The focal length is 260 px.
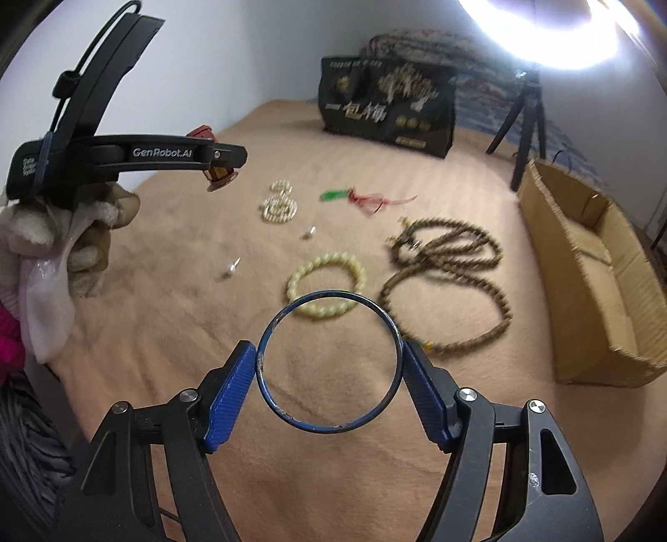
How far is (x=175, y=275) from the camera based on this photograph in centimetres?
22.1

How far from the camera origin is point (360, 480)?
0.364 ft

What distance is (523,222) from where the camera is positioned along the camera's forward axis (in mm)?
235

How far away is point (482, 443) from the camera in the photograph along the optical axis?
4.7 centimetres

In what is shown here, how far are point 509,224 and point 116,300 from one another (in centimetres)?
44.6

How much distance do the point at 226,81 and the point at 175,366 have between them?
60.9 cm

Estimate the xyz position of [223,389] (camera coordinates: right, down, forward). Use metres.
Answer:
(-0.035, 0.038, 0.075)

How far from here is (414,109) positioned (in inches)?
12.30

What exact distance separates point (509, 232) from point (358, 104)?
1.009 feet

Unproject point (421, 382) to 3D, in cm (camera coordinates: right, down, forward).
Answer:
(3.4, 3.9, 8.4)

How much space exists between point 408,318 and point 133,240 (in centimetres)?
33.8

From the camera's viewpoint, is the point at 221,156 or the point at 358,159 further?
the point at 358,159

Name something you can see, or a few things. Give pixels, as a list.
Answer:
- open cardboard box (592,271)
- pale yellow bead bracelet (325,283)
- long brown bead strand (446,267)
- pearl necklace (279,204)
- blue bangle (329,362)

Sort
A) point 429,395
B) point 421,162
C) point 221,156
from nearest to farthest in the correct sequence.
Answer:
point 429,395, point 221,156, point 421,162

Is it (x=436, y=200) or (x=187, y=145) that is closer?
(x=187, y=145)

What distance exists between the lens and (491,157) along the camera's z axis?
0.35m

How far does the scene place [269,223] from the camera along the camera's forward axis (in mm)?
254

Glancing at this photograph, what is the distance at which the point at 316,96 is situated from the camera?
0.74m
